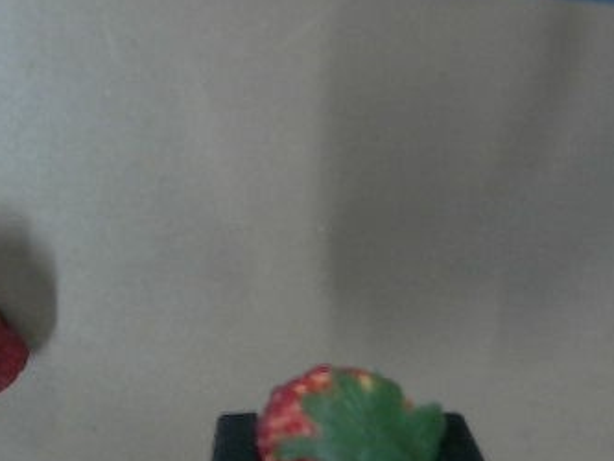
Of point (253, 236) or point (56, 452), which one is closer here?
point (253, 236)

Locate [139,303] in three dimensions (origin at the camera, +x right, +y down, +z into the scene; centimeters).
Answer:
(-3.6, 1.6, 18.5)

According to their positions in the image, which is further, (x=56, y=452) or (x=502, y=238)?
(x=56, y=452)

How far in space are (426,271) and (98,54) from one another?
8.1 cm

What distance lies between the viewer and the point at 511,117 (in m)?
0.170

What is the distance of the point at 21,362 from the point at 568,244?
11.8 cm

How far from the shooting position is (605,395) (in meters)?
0.199

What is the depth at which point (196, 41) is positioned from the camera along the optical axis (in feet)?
0.527

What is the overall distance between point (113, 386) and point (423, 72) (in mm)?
97

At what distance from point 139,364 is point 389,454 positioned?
0.075 metres

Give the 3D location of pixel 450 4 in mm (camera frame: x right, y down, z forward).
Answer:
(27, -43, 159)

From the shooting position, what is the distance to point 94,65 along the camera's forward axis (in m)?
0.162

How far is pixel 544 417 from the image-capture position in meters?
0.201

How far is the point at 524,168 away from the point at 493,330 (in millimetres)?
38

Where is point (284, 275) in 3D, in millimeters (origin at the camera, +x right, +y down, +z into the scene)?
(-5, 9, 183)

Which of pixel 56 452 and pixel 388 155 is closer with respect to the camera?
pixel 388 155

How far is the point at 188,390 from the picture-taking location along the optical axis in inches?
7.67

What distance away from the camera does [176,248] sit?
0.180 metres

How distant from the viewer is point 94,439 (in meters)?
0.200

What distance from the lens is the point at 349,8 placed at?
0.522 ft

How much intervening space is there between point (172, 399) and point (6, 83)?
7.9cm
